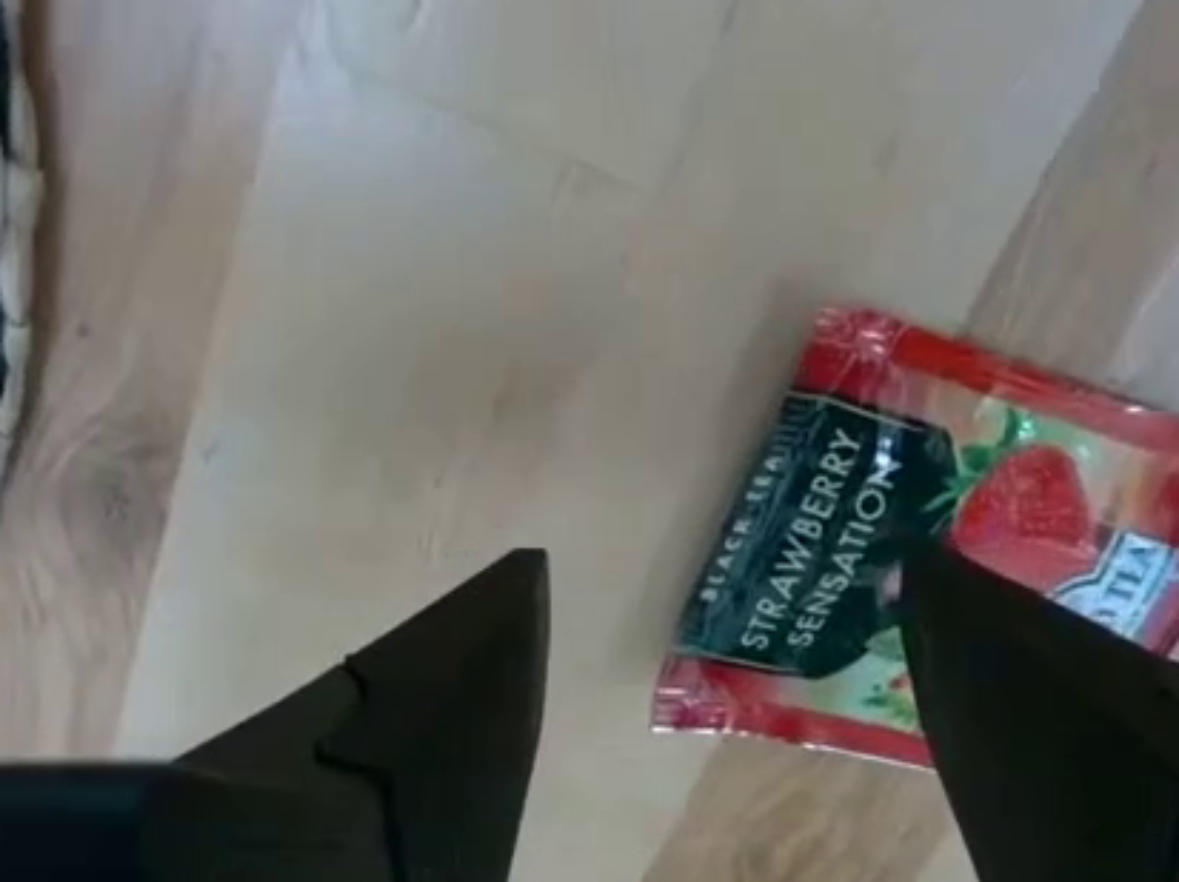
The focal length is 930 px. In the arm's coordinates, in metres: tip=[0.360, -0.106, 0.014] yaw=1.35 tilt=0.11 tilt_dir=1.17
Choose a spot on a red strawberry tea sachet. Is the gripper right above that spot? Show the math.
Red strawberry tea sachet: pixel (1103, 498)
Where the gripper would land: (709, 523)
Offset right in the image ≈ 0.055 m
Offset up in the image ≈ 0.002 m
Image right, in the arm's axes = (cos(yaw), sin(yaw)) = (cos(1.35), sin(1.35)) = (0.219, 0.976)
Image up, in the arm's axes = (-sin(yaw), cos(yaw)) = (-0.976, 0.219)
Move = offset right × image right + offset up × image up = 0.055 × (0.219, 0.976) + 0.002 × (-0.976, 0.219) = (0.010, 0.054) m
New position = tip + move = (0.360, -0.106) + (0.010, 0.054) = (0.370, -0.052) m
Length of the move = √(0.010² + 0.054²) = 0.055 m
Lined up (within 0.02 m)? 0.055 ≥ 0.02, so no
